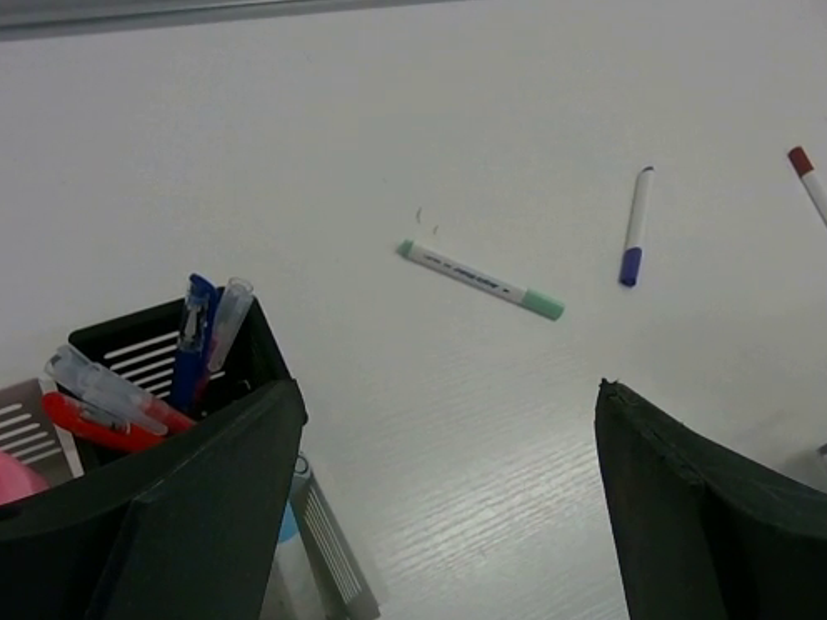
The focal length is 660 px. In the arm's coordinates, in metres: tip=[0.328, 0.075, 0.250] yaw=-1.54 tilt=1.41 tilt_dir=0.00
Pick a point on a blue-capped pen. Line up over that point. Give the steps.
Blue-capped pen: pixel (200, 300)
Going straight down, the gripper lands at: (368, 575)
Error right in the image ≈ -0.088 m
Error up in the image ≈ 0.091 m
Image right, in the arm's axes = (cos(yaw), sin(yaw)) = (cos(-1.54), sin(-1.54)) = (0.031, -1.000)
Image up, in the arm's axes = (-sin(yaw), cos(yaw)) = (1.000, 0.031)
Move = error right * image right + error up * image up = -0.088 * (0.031, -1.000) + 0.091 * (1.000, 0.031) = (0.088, 0.091) m
Goal = tip + move = (0.328, 0.075) + (0.088, 0.091) = (0.416, 0.166) m
Length of the move = sqrt(0.088^2 + 0.091^2) = 0.127 m
Lined up before the move (within 0.02 m)? 0.127 >= 0.02, so no
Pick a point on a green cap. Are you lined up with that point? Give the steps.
Green cap: pixel (537, 300)
Going straight down, the gripper lands at: (368, 575)
Error right in the image ≈ 0.105 m
Error up in the image ≈ 0.185 m
Image right, in the arm's axes = (cos(yaw), sin(yaw)) = (cos(-1.54), sin(-1.54)) = (0.031, -1.000)
Image up, in the arm's axes = (-sin(yaw), cos(yaw)) = (1.000, 0.031)
Move = error right * image right + error up * image up = 0.105 * (0.031, -1.000) + 0.185 * (1.000, 0.031) = (0.188, -0.099) m
Goal = tip + move = (0.328, 0.075) + (0.188, -0.099) = (0.516, -0.024) m
Length of the move = sqrt(0.188^2 + (-0.099)^2) = 0.212 m
Lined up (within 0.02 m)? 0.212 >= 0.02, so no
